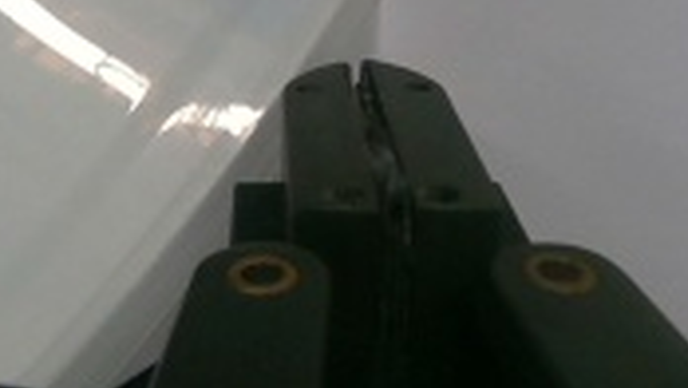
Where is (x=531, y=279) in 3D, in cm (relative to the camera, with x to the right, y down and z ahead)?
(1.6, 0.7, 7.5)

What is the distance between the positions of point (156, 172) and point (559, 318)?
0.11 metres

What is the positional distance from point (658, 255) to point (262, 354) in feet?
0.37

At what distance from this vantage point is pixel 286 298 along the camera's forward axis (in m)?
0.07

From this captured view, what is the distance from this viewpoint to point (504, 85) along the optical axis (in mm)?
171

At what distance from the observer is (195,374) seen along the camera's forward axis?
6.2cm

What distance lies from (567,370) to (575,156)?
106 millimetres

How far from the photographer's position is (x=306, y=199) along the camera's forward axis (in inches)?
3.27

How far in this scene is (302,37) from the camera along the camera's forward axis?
6.75 inches

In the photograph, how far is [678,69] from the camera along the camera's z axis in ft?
0.56

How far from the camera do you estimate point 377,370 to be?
0.276 feet

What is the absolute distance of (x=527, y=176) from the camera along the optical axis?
0.16 metres

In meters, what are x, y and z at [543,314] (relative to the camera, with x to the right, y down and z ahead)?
(0.016, 0.009, 0.071)

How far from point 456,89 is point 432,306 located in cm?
9.4

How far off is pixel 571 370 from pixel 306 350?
19 millimetres

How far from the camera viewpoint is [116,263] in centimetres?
15.8

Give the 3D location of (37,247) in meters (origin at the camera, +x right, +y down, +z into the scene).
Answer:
(-0.058, 0.010, 0.160)
